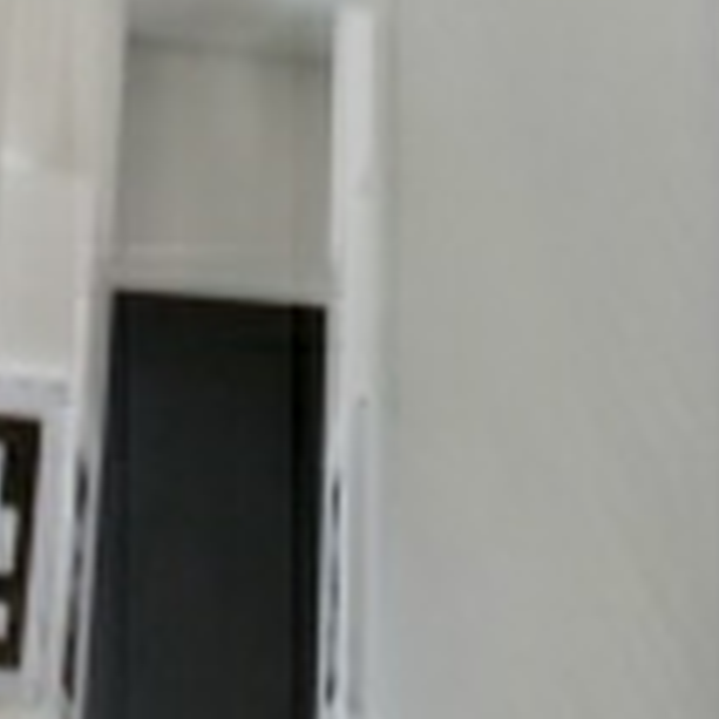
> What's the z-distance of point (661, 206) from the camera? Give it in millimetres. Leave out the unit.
104
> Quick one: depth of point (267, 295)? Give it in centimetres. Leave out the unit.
20.6
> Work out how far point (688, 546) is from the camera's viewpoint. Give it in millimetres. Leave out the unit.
104
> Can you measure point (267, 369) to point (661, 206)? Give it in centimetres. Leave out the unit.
11.6
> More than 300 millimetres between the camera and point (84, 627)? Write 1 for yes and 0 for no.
0
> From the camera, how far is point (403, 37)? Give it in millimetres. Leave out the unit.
105
